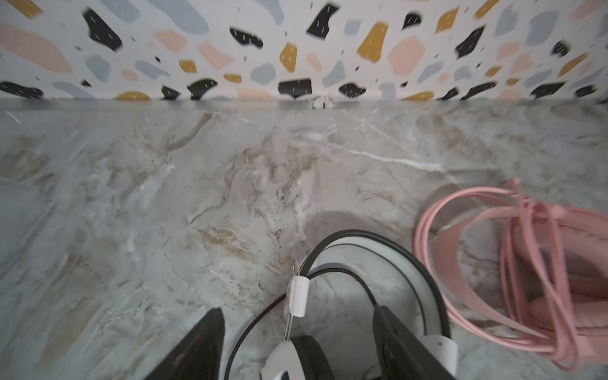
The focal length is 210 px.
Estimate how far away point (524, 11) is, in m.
0.289
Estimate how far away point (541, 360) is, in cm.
25.1
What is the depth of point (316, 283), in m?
0.257
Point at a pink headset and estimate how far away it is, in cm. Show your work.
Position in the image: (535, 224)
Endpoints: (494, 341), (549, 203)
Span in pixels = sqrt((549 - 494)^2 + (341 - 203)^2) = 149 px
Physical span ≈ 15.9 cm
Distance from the camera = focal length * physical span / span in pixels = 210 * 15.9 / 149 = 22.4 cm
